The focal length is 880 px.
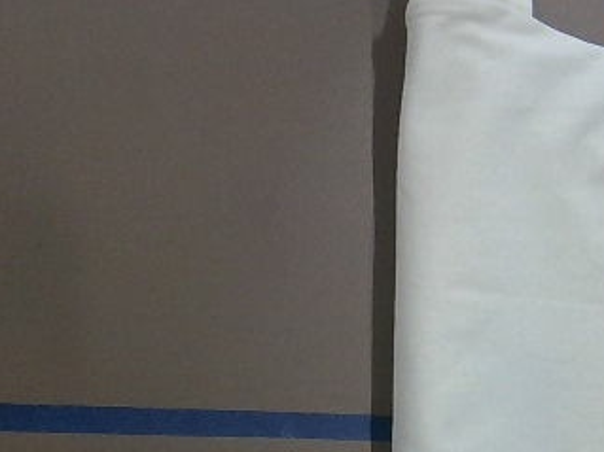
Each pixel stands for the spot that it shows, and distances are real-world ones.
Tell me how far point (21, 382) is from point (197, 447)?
68 mm

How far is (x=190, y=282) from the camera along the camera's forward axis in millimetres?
342

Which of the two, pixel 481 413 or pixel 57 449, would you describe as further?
pixel 481 413

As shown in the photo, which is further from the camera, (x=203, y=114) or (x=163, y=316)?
(x=203, y=114)

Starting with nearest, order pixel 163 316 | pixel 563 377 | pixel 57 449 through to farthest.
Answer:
pixel 57 449
pixel 163 316
pixel 563 377

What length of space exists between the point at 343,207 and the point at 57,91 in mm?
124

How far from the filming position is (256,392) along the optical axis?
0.335m

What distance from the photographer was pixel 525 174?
1.262 ft

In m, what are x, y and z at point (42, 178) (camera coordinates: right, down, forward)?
(-0.100, -0.018, 0.342)

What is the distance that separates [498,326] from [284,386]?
9.2 centimetres

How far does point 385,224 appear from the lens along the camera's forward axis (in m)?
0.367

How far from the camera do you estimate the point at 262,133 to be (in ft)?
1.202

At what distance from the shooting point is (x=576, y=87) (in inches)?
15.88

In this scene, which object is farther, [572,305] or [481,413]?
[572,305]

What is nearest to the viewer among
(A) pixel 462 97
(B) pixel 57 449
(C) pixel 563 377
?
(B) pixel 57 449

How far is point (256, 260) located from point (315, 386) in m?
0.055

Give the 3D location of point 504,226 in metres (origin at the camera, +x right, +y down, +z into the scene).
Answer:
(0.086, 0.000, 0.375)

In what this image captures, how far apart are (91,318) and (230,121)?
0.098 metres

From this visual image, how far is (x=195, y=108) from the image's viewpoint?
14.30 inches

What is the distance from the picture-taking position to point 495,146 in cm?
38.5

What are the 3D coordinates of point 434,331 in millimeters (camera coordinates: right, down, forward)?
(53, 43, 352)

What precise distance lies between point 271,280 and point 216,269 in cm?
2.2

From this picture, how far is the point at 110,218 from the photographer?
0.343m
